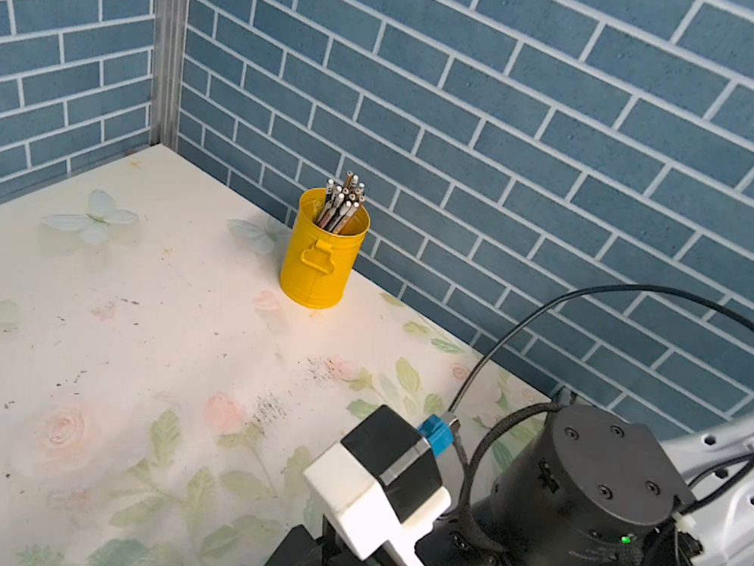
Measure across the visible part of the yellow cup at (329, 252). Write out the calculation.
Actual size ≈ 8.2 cm
Opposite edges: (290, 238), (353, 262)
Size in the image = sqrt((353 - 290)^2 + (262 - 238)^2) = 67 px
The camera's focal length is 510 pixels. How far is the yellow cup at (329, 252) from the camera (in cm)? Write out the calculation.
Depth = focal length * actual size / size in the image = 510 * 8.2 / 67 = 62.4 cm
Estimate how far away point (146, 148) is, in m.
0.823
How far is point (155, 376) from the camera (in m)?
0.537
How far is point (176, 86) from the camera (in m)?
0.807
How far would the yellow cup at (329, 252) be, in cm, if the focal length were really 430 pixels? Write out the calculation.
Depth = focal length * actual size / size in the image = 430 * 8.2 / 67 = 52.6 cm
